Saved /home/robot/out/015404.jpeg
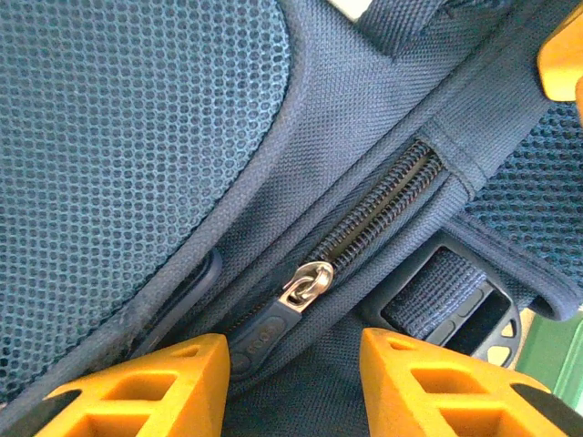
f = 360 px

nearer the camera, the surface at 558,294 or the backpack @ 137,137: the backpack @ 137,137
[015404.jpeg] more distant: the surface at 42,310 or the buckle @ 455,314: the buckle @ 455,314
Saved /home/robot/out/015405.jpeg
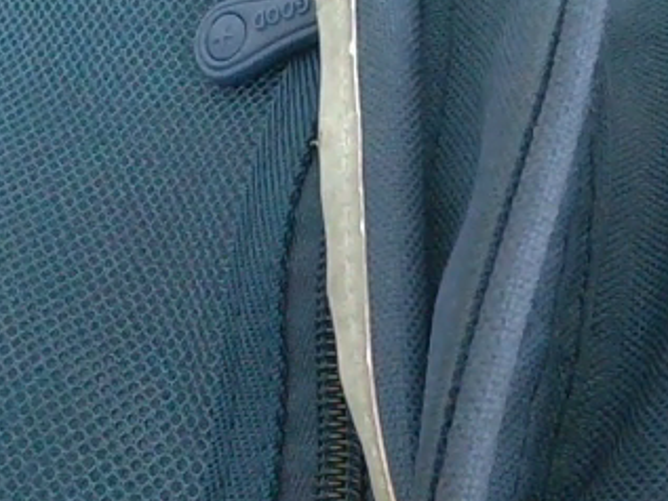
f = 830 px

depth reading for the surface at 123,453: 11.4cm
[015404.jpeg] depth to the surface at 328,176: 8.6cm
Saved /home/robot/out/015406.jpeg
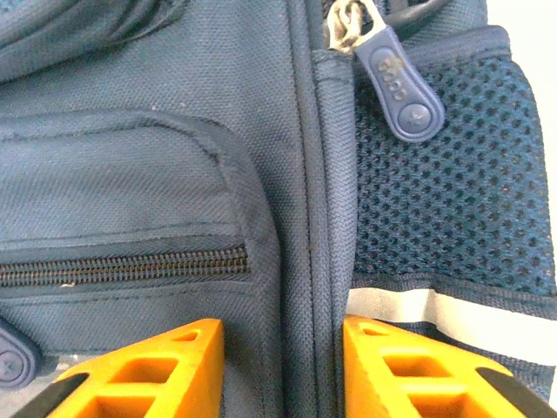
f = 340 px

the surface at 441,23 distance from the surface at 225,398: 12.0cm
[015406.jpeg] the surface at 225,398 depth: 9.6cm
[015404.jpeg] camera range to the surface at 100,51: 6.8cm
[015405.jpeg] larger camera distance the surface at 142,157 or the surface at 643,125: the surface at 142,157
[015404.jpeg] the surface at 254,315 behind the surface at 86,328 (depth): 2.1cm
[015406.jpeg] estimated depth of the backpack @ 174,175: 9.3cm
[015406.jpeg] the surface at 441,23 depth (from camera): 9.2cm
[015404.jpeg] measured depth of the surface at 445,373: 7.2cm
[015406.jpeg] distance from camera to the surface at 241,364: 9.2cm
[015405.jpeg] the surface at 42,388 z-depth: 12.2cm
